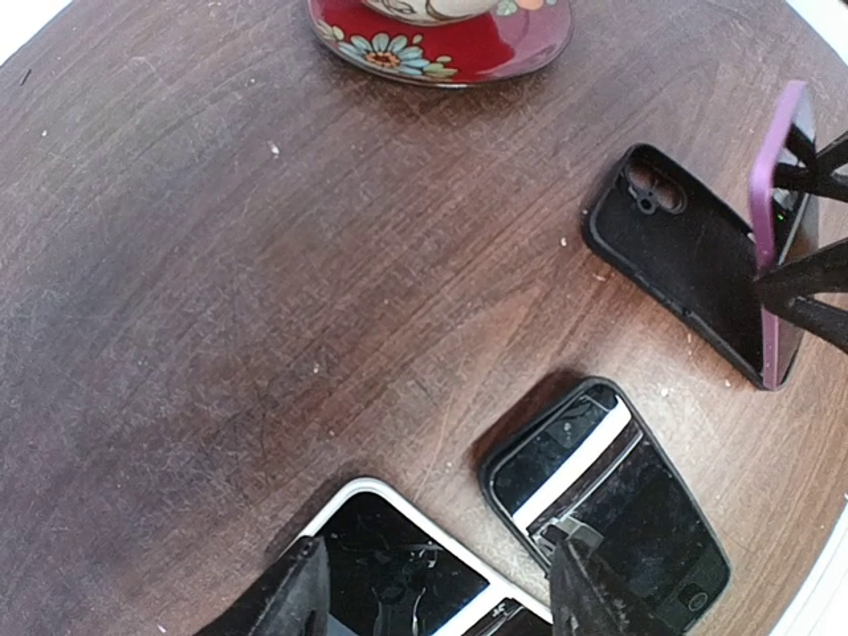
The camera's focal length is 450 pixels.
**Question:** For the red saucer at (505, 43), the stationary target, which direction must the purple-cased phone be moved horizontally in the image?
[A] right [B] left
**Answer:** [B]

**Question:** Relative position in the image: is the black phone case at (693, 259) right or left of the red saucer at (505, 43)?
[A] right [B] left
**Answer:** [A]

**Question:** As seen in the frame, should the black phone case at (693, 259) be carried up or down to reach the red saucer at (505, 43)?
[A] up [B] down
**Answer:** [A]

